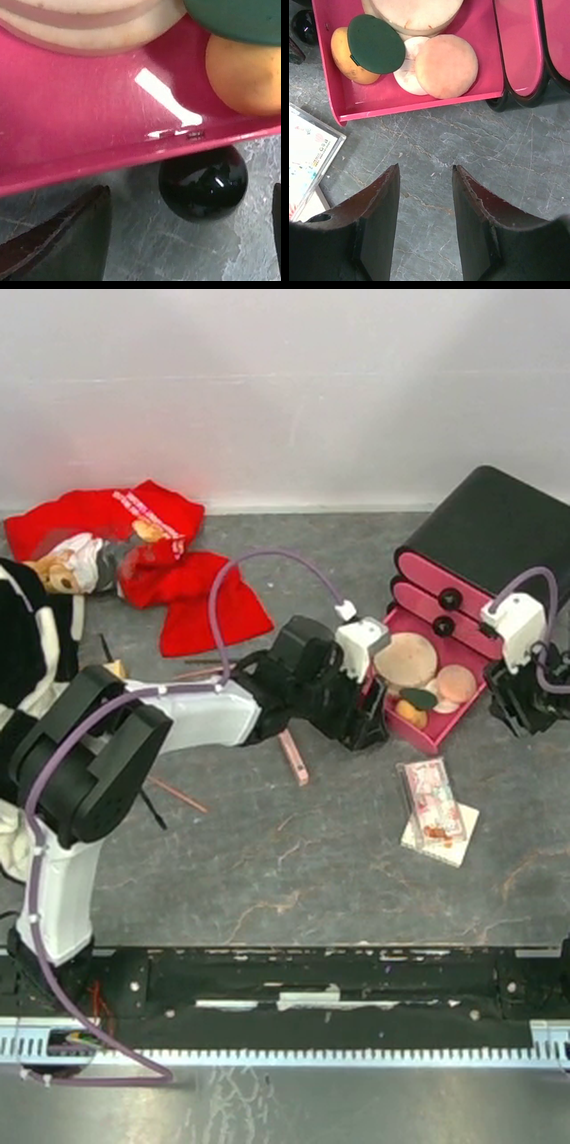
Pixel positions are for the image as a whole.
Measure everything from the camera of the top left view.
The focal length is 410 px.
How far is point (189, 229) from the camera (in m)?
0.165
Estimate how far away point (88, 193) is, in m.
0.131
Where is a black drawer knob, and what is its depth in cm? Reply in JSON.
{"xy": [203, 183], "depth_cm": 13.1}
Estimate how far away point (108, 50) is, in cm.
13.8
